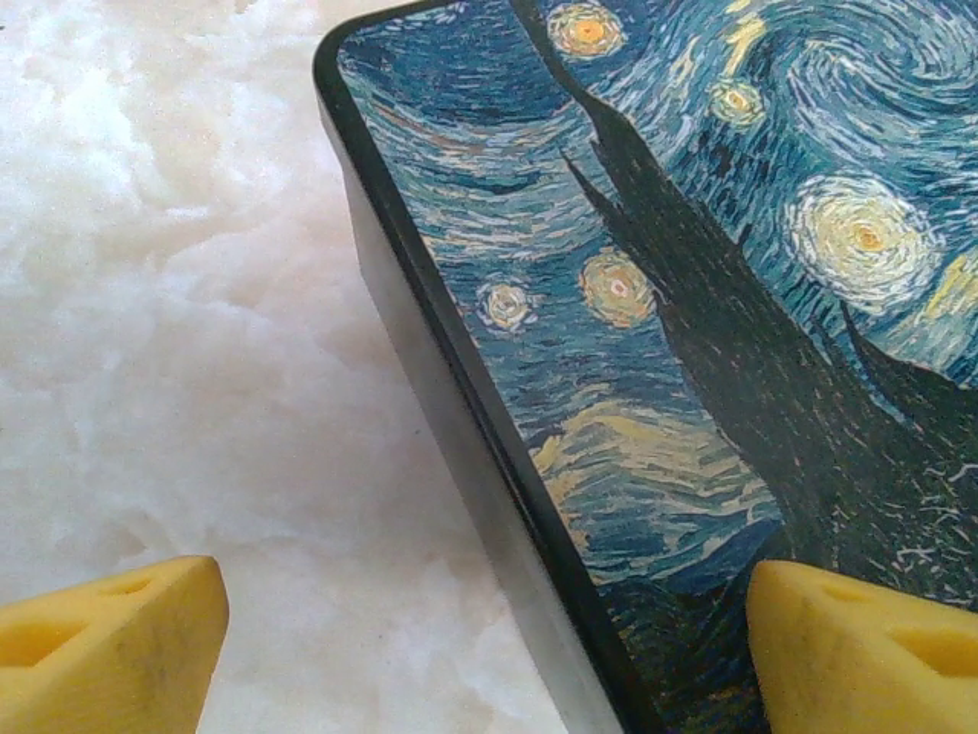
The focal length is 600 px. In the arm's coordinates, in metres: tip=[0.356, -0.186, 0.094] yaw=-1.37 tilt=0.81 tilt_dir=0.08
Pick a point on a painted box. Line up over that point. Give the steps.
Painted box: pixel (670, 230)
Going straight down, the gripper lands at: (443, 591)
Offset right in the picture ≈ 0.035 m
Offset up in the picture ≈ 0.065 m
Picture right, in the arm's axes = (cos(yaw), sin(yaw)) = (cos(-1.37), sin(-1.37)) = (0.199, -0.980)
Picture up, in the arm's axes = (-sin(yaw), cos(yaw)) = (0.980, 0.199)
Move = offset right * picture right + offset up * picture up = 0.035 * (0.199, -0.980) + 0.065 * (0.980, 0.199) = (0.071, -0.021) m
Target = tip + move = (0.356, -0.186) + (0.071, -0.021) = (0.427, -0.207) m
Distance to move = sqrt(0.071^2 + (-0.021)^2) = 0.074 m
Lined up before moving (within 0.02 m)? 0.074 >= 0.02, so no
